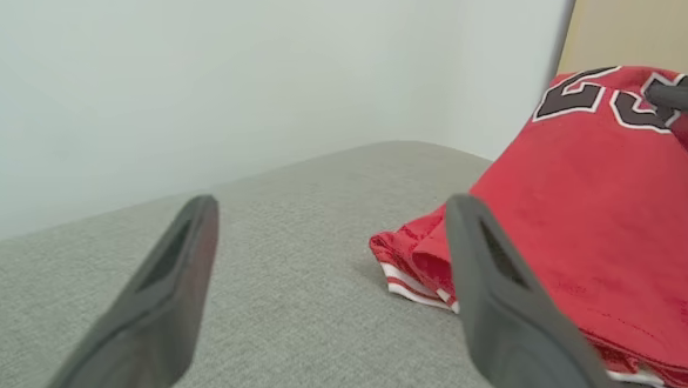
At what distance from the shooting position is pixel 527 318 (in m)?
0.08

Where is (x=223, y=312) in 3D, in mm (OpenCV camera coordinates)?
(-54, 53, 262)

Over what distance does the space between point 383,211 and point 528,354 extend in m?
0.35

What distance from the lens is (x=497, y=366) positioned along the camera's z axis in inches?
3.25

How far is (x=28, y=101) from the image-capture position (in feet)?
1.41

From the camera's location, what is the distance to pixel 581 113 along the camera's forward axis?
1.084ft

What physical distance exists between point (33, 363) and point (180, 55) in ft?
1.17

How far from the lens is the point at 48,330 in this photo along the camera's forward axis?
0.23m

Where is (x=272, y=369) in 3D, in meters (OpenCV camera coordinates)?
(-0.028, 0.068, 0.229)

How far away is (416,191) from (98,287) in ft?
0.91

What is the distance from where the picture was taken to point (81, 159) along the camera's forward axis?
0.48m

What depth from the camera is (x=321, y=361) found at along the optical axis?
238mm

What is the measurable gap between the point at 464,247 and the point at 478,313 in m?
0.01

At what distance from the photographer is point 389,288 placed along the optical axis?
30.0 centimetres

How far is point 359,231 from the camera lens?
0.38 metres

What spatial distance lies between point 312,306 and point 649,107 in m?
0.21

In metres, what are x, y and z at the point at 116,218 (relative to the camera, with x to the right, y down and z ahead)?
(-0.144, 0.015, 0.362)
